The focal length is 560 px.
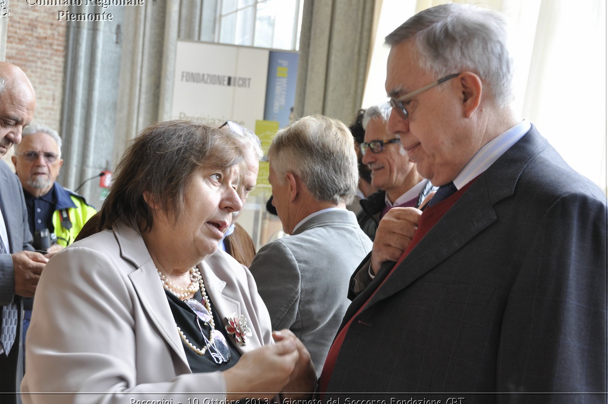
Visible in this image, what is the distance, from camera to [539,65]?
12.1 ft

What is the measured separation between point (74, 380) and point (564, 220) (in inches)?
47.0

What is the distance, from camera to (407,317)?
4.77 ft

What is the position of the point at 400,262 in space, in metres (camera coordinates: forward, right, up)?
(1.57, 0.27, -0.17)

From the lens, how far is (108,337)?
143cm

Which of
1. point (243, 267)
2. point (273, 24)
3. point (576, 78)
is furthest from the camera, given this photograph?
point (273, 24)

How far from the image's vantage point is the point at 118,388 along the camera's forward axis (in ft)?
4.53

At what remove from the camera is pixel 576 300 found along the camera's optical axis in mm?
1204

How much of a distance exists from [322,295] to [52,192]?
12.4 feet

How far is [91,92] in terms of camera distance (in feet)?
26.7

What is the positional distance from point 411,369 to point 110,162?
760cm

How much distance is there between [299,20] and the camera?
700 cm

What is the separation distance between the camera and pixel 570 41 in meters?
3.55

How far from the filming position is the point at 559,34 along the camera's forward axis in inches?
142

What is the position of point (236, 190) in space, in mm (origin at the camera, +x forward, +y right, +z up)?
(1896, -227, 40)

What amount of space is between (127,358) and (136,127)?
7.00m

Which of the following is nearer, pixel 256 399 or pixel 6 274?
pixel 256 399

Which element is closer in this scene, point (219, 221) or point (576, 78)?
point (219, 221)

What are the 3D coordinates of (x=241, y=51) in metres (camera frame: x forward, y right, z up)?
(5.87, -0.66, 1.57)

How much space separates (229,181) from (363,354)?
69cm

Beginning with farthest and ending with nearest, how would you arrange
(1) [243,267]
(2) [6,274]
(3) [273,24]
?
(3) [273,24], (2) [6,274], (1) [243,267]

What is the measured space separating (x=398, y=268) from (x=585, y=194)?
0.50 m
